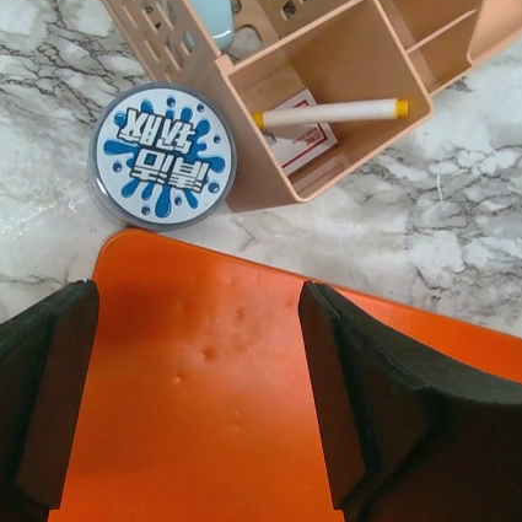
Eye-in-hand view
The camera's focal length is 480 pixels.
Does the white marker at (333, 114) appear to the left or to the right of the round blue-and-white tin at (163, 155) in the frame? Answer: Right
Would a finger opening of 10cm be too small for the round blue-and-white tin at (163, 155)? Write 1 for yes and 0 for no. Answer: 0
